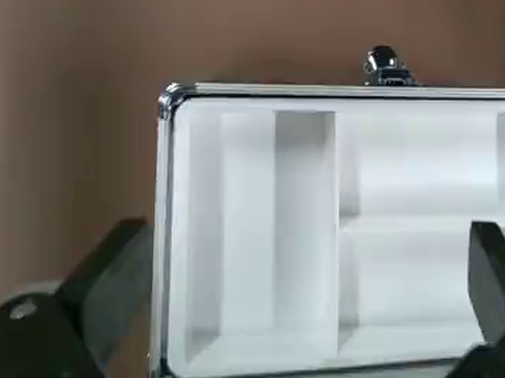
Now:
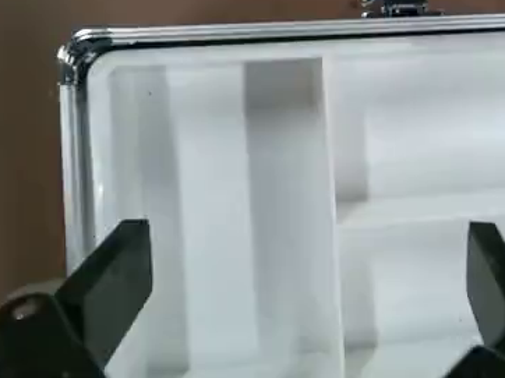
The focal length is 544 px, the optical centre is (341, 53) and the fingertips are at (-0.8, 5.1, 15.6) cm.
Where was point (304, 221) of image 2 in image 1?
[313, 228]
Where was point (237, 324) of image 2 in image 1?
[257, 303]
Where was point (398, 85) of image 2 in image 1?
[387, 133]
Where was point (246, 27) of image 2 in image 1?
[288, 87]
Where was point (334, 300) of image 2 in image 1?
[334, 289]
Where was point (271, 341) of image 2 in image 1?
[283, 318]
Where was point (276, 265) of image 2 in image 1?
[290, 260]
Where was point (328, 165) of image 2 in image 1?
[334, 188]
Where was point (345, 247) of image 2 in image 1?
[342, 249]
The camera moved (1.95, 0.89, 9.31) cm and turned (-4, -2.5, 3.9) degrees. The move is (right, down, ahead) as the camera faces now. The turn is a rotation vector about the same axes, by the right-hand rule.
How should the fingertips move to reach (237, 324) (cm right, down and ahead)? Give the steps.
In image 1: (257, 303)
Lens distortion: small
With the camera's turn undone = (257, 303) rotated by (4, 2.5, -3.9) degrees = (299, 261)
Parallax in y = 261 - 324 = -63 px
Pixels from centre = 261 - 53 = 208 px
Depth = (focal length * move down - pixels from centre * move ahead) / parallax = (544 * 0.89 - 208 * 9.31) / (-63) = (484.16 - 1936.48) / (-63) = -1452.32 / (-63) = 23.1 cm
Right of the camera ≈ -4.5 cm
Down from the camera ≈ 11.6 cm
Offset = (right, down, depth) - fingertips = (-4.5, 11.6, 23.1) - (-0.8, 5.1, 15.6) = (-3.7, 6.5, 7.5) cm
Is that point where the fingertips would close? no
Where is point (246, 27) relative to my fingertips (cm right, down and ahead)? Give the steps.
In image 1: (288, 87)
Lens distortion: small
With the camera's turn undone = (288, 87) rotated by (4, 2.5, -3.9) degrees = (313, 52)
Parallax in x = 313 - 246 = 67 px
Pixels from centre = 313 - 341 = -28 px
Depth = (focal length * move right - pixels from centre * move ahead) / parallax = (544 * 1.95 - (-28) * 9.31) / 67 = (1060.8 - (-260.68)) / 67 = 1321.48 / 67 = 19.7 cm
Right of the camera = (x - centre x) * depth / focal length = (246 - 341) * 19.7 / 544 = -3.4 cm
Down from the camera = (y - centre y) * depth / focal length = (27 - 53) * 19.7 / 544 = -0.9 cm
Offset = (right, down, depth) - fingertips = (-3.4, -0.9, 19.7) - (-0.8, 5.1, 15.6) = (-2.6, -6.0, 4.1) cm
Is that point where the fingertips would close? no
